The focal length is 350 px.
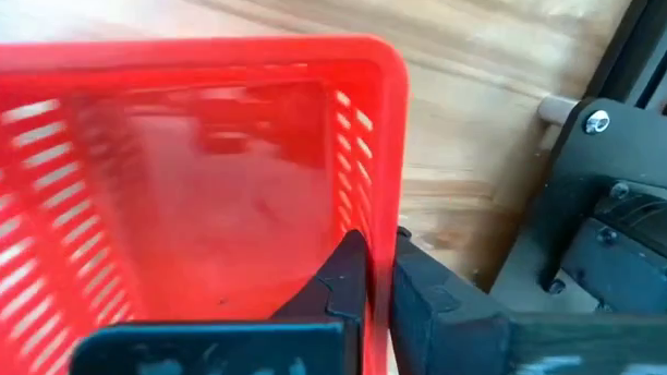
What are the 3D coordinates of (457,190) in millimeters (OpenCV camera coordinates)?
(61, 1, 174)

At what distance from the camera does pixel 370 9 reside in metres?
0.129

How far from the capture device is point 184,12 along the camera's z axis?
0.380ft

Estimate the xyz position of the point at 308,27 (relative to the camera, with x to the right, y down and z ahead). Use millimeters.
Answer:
(-9, -57, 126)

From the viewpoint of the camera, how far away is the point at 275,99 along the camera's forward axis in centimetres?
13.6

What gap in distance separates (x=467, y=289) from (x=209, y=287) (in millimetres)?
131

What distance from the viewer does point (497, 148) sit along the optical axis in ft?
0.556

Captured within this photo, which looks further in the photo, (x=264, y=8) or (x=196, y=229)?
(x=196, y=229)

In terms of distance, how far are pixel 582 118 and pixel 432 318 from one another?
0.129 m

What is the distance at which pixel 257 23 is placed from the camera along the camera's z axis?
12.2 centimetres

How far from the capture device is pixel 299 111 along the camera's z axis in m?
0.140

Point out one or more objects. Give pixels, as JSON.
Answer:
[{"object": "red basket", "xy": [368, 195]}]

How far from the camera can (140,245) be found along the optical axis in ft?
0.497

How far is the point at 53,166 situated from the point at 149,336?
4.63 inches

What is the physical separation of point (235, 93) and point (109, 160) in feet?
0.181

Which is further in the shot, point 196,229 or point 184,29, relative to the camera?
point 196,229

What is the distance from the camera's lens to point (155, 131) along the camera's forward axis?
134mm

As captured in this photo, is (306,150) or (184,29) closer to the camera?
(184,29)
